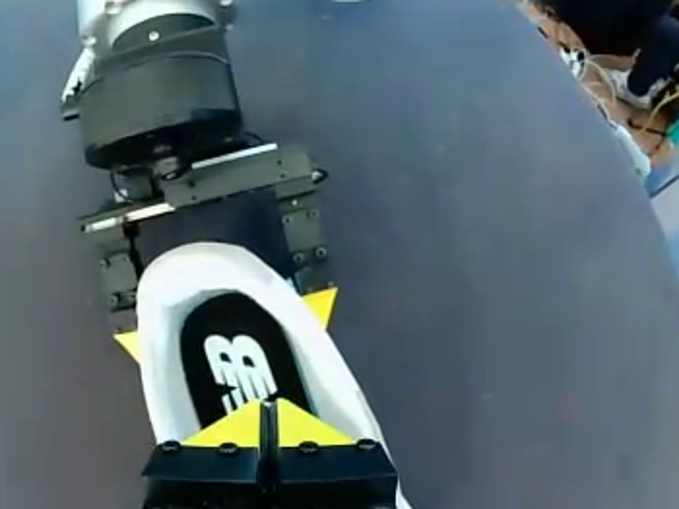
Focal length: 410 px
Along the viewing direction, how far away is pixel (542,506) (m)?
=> approximately 0.228m
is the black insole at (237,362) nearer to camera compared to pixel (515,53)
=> yes
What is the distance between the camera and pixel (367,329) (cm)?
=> approximately 25.7cm
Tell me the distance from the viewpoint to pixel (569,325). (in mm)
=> approximately 274mm
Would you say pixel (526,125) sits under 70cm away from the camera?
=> yes
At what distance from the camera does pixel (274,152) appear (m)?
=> approximately 0.199m
